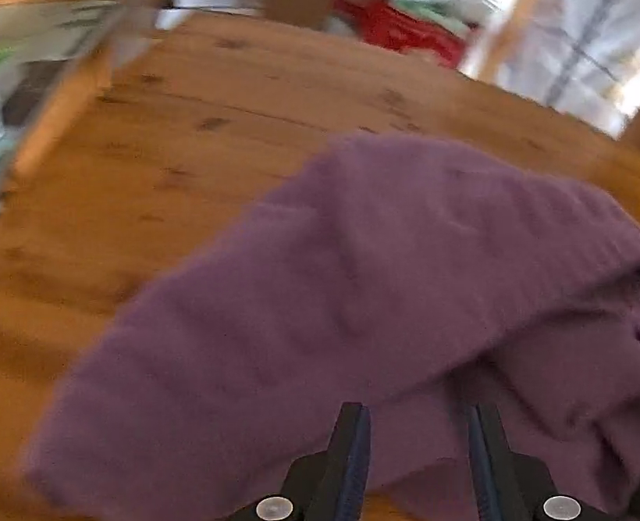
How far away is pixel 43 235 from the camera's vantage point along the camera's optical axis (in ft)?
0.749

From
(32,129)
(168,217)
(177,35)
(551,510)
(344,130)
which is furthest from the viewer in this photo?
(32,129)

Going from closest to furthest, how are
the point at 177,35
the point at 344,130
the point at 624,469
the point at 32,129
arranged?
the point at 624,469 < the point at 344,130 < the point at 177,35 < the point at 32,129

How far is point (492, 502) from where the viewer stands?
0.075 metres

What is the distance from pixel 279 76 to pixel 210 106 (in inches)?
3.10

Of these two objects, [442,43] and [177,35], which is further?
[442,43]

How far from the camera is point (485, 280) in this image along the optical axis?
0.187m

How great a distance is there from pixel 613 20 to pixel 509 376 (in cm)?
188.1

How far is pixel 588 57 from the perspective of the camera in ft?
5.160

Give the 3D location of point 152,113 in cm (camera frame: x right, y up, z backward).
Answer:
(-12.1, 10.2, -31.4)

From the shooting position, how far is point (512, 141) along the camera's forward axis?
406 millimetres

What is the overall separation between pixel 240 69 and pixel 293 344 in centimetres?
28.4

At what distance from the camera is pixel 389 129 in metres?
0.363

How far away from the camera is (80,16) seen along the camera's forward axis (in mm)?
671

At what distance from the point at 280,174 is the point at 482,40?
129.4 cm

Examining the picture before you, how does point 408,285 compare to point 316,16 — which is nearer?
point 408,285

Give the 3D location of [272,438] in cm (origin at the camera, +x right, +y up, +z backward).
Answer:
(-1.9, -6.3, -16.5)

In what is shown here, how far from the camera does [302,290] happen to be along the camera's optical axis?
0.186 metres

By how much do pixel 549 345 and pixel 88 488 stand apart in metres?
0.195

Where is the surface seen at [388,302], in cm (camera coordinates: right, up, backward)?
(2.6, -1.6, -18.4)

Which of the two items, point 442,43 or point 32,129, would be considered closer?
point 32,129

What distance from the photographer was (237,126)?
0.323 metres
